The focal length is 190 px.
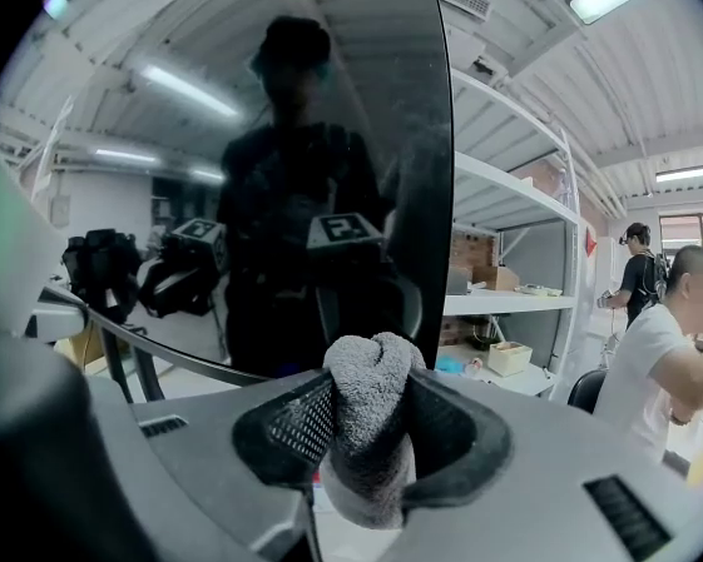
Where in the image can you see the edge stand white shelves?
(510, 304)

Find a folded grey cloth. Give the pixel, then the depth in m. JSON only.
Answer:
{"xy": [370, 384], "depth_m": 0.091}

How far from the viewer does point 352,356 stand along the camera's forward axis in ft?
0.324

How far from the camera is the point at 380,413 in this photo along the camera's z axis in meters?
0.089

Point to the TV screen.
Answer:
(345, 140)

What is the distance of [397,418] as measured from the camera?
9.3 cm

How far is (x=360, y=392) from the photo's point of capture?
9.0 cm

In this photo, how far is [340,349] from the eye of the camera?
0.334 feet

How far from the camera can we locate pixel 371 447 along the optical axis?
0.090m
